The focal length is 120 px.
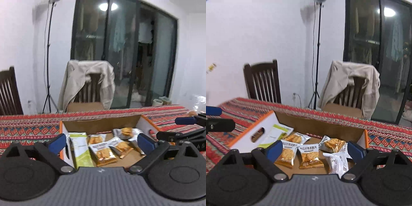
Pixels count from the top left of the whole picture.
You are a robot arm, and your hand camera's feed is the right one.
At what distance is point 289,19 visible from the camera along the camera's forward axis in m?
1.14

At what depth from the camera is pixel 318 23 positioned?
4.706 ft

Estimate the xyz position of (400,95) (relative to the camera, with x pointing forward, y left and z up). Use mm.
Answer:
(1632, -1606, 182)

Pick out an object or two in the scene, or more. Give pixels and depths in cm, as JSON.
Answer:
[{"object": "box", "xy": [251, 131], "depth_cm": 30.9}, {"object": "cracker packets", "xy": [310, 157], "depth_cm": 28.2}, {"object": "green packet", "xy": [277, 131], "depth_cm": 35.3}]

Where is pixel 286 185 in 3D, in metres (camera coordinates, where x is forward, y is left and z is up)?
(0.045, 0.011, -0.039)

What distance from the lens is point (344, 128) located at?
0.34 metres

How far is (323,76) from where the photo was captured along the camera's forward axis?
1.75m

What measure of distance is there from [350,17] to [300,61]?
105.8 centimetres

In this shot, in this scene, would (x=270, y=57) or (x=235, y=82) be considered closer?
(x=235, y=82)

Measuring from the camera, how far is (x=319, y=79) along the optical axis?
1.78m

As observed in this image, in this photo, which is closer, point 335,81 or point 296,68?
point 335,81

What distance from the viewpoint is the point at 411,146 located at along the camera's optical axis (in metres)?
0.30

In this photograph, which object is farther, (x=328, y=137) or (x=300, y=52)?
(x=300, y=52)

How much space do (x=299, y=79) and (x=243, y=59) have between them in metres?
1.06

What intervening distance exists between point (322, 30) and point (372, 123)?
1556 millimetres

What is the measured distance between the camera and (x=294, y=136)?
0.36m

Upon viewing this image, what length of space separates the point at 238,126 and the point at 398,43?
255.3 centimetres

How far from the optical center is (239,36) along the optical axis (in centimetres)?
63.5
